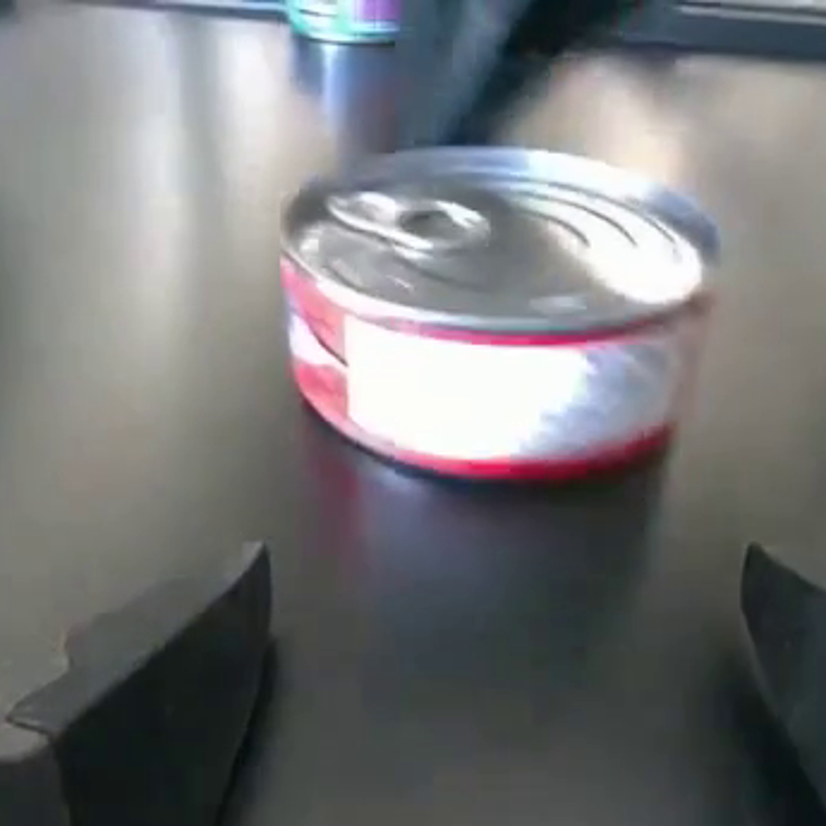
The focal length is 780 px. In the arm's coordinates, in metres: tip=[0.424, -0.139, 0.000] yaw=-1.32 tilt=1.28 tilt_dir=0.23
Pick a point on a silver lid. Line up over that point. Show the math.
Silver lid: at (472, 238)
Spot straight below the gripper: (505, 609)
Error right in the picture ≈ -0.006 m
Error up in the picture ≈ 0.051 m
Picture right, in the arm's axes = (cos(yaw), sin(yaw)) = (cos(-1.32), sin(-1.32)) = (0.248, -0.969)
Picture up, in the arm's axes = (-sin(yaw), cos(yaw)) = (0.969, 0.248)
Move = error right × picture right + error up × picture up = -0.006 × (0.248, -0.969) + 0.051 × (0.969, 0.248) = (0.048, 0.018) m
Target = tip + move = (0.424, -0.139) + (0.048, 0.018) = (0.472, -0.121) m
Length of the move = √(0.048² + 0.018²) = 0.051 m
Already lined up (within 0.02 m)? 0.051 ≥ 0.02, so no
